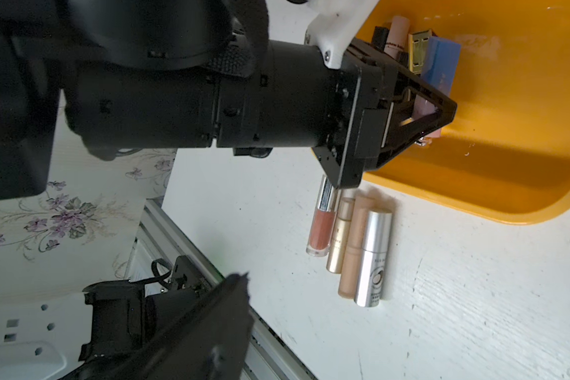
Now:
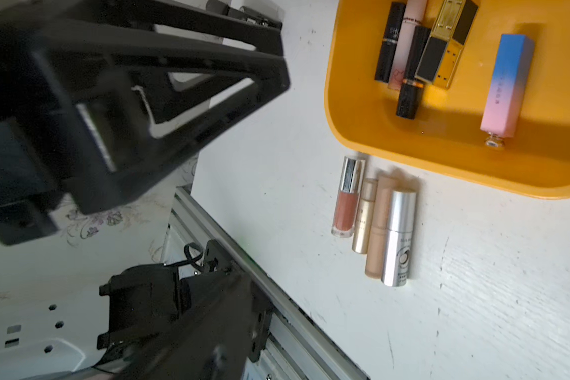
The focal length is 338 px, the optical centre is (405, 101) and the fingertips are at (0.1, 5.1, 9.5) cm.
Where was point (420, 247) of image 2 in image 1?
[393, 268]
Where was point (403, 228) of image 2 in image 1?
[378, 248]
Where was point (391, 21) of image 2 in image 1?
[375, 44]
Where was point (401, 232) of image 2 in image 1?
[376, 252]
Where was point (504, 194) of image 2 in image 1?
[474, 218]
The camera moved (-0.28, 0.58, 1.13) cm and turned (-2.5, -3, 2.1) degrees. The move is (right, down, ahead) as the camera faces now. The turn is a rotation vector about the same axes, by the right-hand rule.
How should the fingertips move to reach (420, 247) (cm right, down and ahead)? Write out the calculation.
In image 1: (393, 268)
Lens distortion: small
Corrected for the turn = (393, 268) rotated by (2.5, 3, -2.1) degrees = (417, 250)
Shift in x = 417 - 420 = -3 px, too small to triangulate
Depth by eye ≈ 29.5 cm
Right of the camera ≈ 1.3 cm
Down from the camera ≈ 11.9 cm
Offset = (right, down, depth) - fingertips = (1.3, 11.9, 29.5) - (0.1, 5.1, 9.5) = (1.2, 6.8, 20.0) cm
Between the fingers? no
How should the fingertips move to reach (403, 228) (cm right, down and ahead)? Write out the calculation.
In image 1: (378, 248)
Lens distortion: small
Corrected for the turn = (378, 248) rotated by (2.5, 3, -2.1) degrees = (401, 231)
Shift in y = 231 - 228 = 3 px, too small to triangulate
Depth by eye ≈ 28.8 cm
Right of the camera ≈ -0.1 cm
Down from the camera ≈ 10.1 cm
Offset = (right, down, depth) - fingertips = (-0.1, 10.1, 28.8) - (0.1, 5.1, 9.5) = (-0.2, 5.0, 19.3) cm
Between the fingers? no
